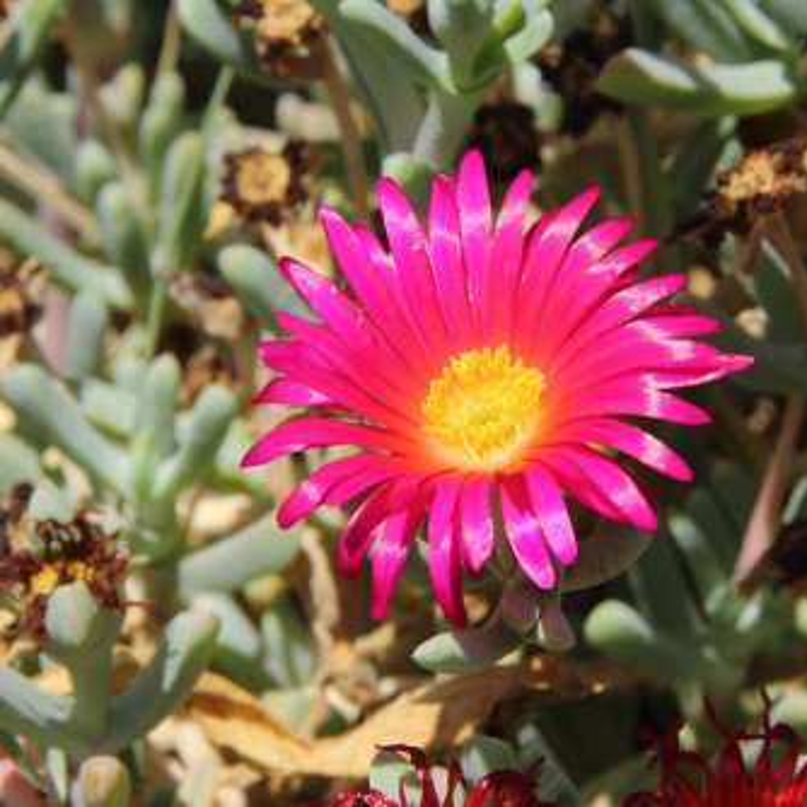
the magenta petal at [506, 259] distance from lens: 29 centimetres
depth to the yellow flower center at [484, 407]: 29 centimetres
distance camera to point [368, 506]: 27 centimetres
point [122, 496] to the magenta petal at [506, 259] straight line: 6 centimetres
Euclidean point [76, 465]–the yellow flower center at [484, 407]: 6 centimetres
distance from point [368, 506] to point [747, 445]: 8 centimetres
